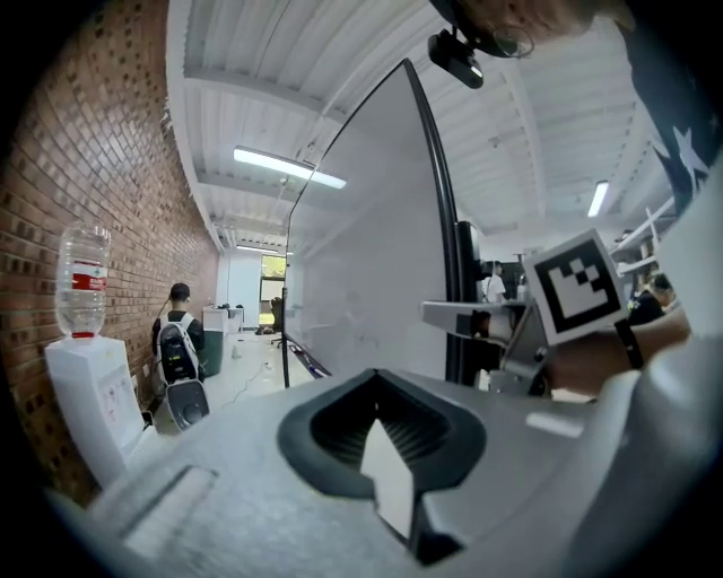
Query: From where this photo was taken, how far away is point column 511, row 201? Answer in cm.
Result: 212.1 centimetres.
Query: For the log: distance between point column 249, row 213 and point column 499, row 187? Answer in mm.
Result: 4271 millimetres.
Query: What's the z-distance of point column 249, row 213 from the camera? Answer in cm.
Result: 275.3 centimetres.
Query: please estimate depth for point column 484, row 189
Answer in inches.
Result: 78.3 inches.
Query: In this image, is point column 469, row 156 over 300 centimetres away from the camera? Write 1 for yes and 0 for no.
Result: 0
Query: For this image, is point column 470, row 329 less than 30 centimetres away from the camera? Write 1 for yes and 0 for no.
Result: 1
